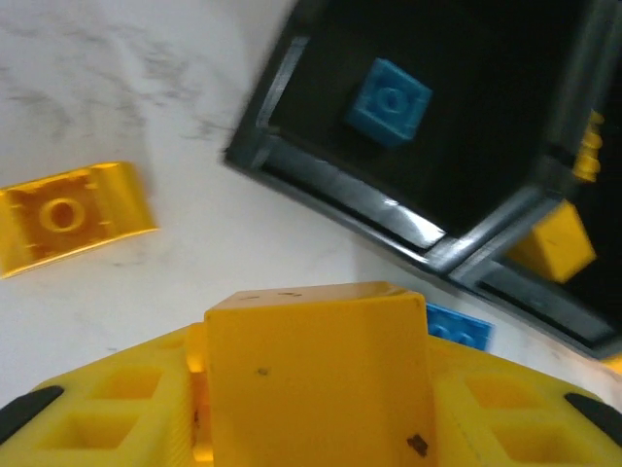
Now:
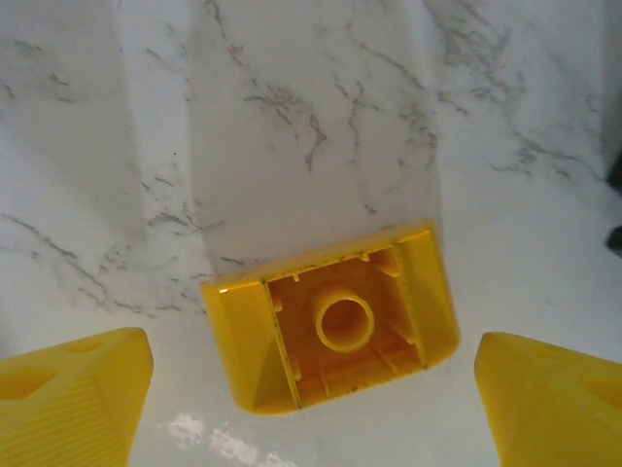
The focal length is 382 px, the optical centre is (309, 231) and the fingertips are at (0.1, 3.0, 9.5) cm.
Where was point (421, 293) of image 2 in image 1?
[114, 198]
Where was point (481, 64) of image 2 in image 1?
[170, 78]
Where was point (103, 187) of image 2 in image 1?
out of view
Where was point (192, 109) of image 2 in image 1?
out of view
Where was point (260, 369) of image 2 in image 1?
[9, 244]
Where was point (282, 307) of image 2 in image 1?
[21, 206]
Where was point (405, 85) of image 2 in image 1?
[120, 90]
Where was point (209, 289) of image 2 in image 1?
out of view
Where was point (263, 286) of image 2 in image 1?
[3, 193]
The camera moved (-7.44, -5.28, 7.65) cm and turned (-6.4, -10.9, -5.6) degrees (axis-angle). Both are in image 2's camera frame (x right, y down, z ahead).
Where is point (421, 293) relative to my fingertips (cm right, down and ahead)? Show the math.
In image 1: (114, 198)
Lens distortion: small
Without the rotation = (114, 198) rotated by (6.4, 10.9, 5.6) degrees = (202, 144)
Parallax in x = 202 - 421 = -219 px
Pixels from centre = 202 - 309 = -107 px
Depth = (focal length × move right - pixels from centre × move ahead) / parallax = (382 × (-7.44) - (-107) × 7.65) / (-219) = (-2842.08 - (-818.55)) / (-219) = -2023.53 / (-219) = 9.2 cm
Right of the camera = (x - centre x) × depth / focal length = (421 - 309) × 9.2 / 382 = 2.7 cm
Down from the camera = (y - centre y) × depth / focal length = (293 - 231) × 9.2 / 382 = 1.5 cm
From the fingertips = (right, down, depth) - fingertips = (2.7, 1.5, 9.2) - (0.1, 3.0, 9.5) = (2.6, -1.5, -0.3) cm
Between the fingers? maybe
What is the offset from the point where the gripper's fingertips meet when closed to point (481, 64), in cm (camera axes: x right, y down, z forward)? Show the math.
In image 1: (170, 78)
Lens distortion: small
Without the rotation = (170, 78) rotated by (6.4, 10.9, 5.6) degrees = (260, 25)
Parallax in x = 260 - 481 = -221 px
Pixels from centre = 260 - 309 = -49 px
Depth = (focal length × move right - pixels from centre × move ahead) / parallax = (382 × (-7.44) - (-49) × 7.65) / (-221) = (-2842.08 - (-374.85)) / (-221) = -2467.23 / (-221) = 11.2 cm
Right of the camera = (x - centre x) × depth / focal length = (481 - 309) × 11.2 / 382 = 5.0 cm
Down from the camera = (y - centre y) × depth / focal length = (64 - 231) × 11.2 / 382 = -4.9 cm
From the fingertips = (right, down, depth) - fingertips = (5.0, -4.9, 11.2) - (0.1, 3.0, 9.5) = (4.9, -7.9, 1.7) cm
Between the fingers? no
